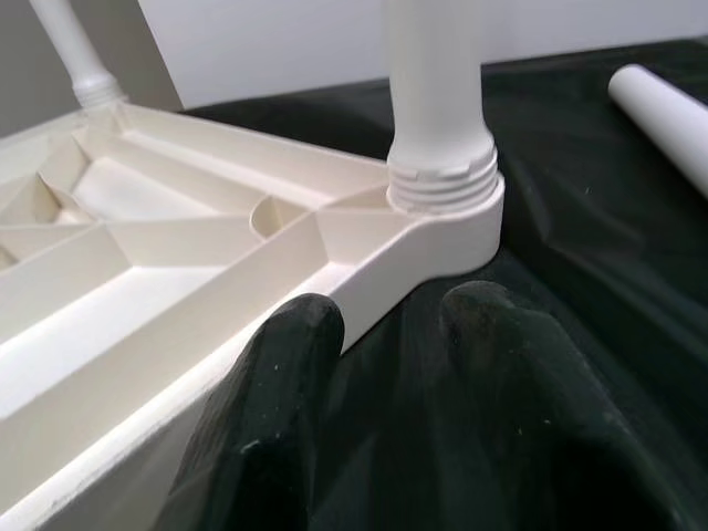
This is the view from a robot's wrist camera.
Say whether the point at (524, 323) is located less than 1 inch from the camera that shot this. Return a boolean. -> False
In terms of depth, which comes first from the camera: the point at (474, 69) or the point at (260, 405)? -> The point at (260, 405).
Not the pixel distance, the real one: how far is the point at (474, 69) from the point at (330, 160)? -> Around 3.5 inches.
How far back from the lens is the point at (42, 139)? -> Around 15.9 inches.
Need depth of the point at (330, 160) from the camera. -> Around 8.6 inches.
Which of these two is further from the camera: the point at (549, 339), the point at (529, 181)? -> The point at (529, 181).
